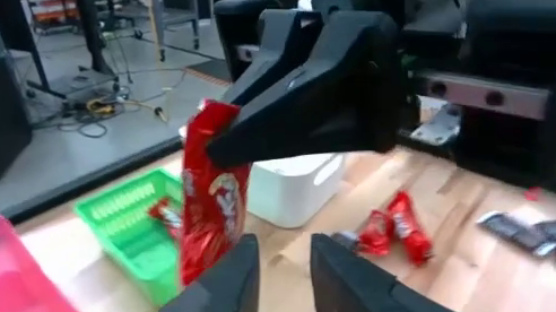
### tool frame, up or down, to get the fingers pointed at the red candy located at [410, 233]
down

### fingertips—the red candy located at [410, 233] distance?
33 cm

